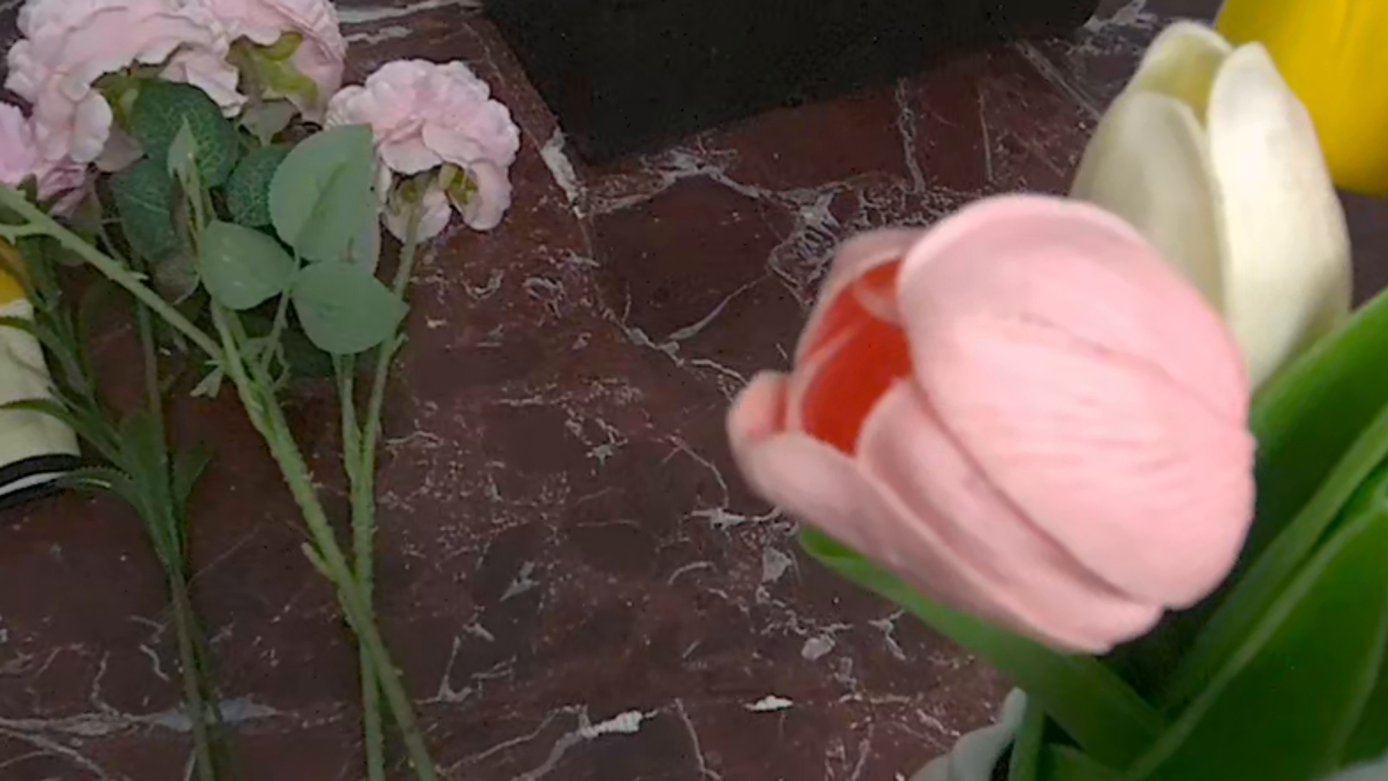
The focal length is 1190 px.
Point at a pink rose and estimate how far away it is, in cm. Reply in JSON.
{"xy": [429, 106], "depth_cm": 48.3}
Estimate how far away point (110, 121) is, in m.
0.42
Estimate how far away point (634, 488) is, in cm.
44.7
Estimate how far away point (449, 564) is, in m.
0.41
